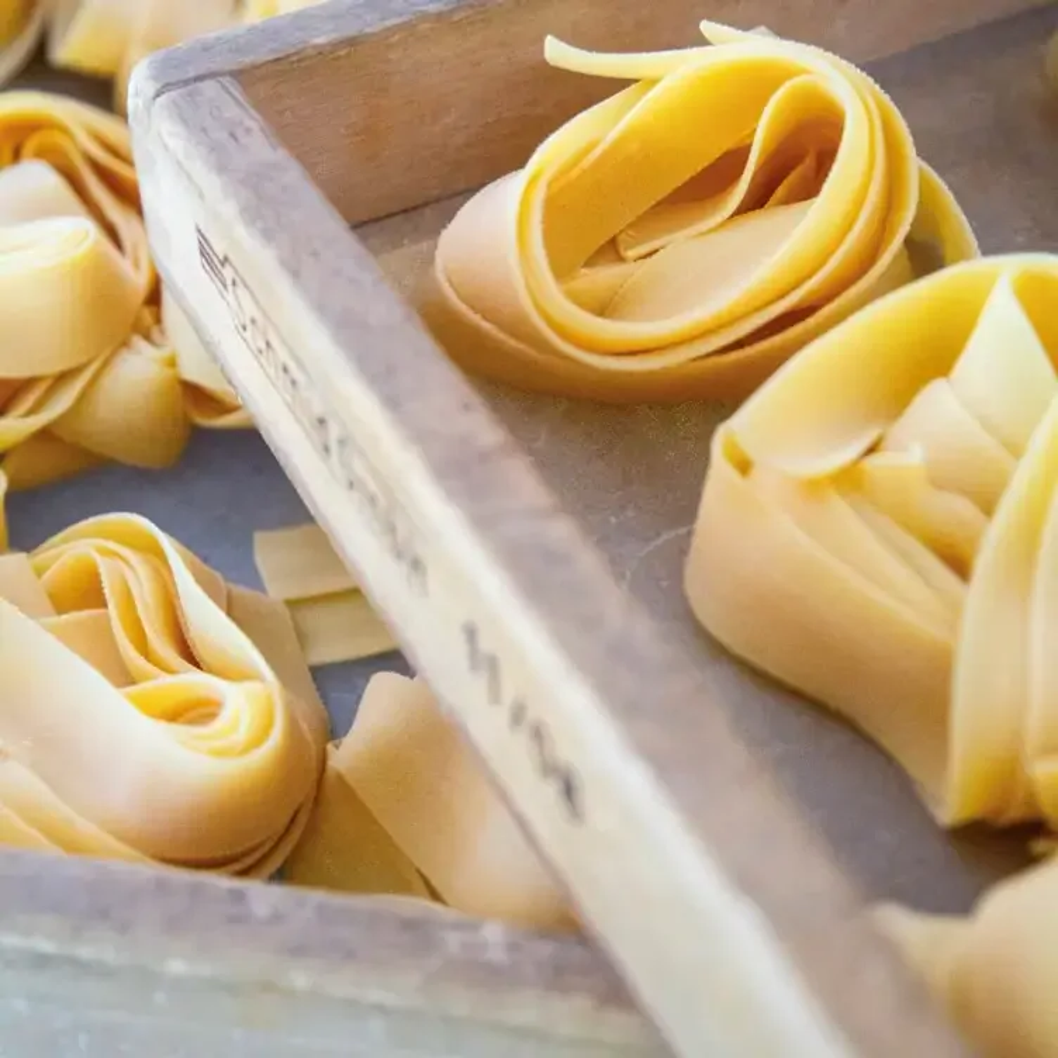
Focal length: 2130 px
[request] distance from camera to the yellow pappardelle ribbon located at 691,225?
[reply] 40.8 centimetres
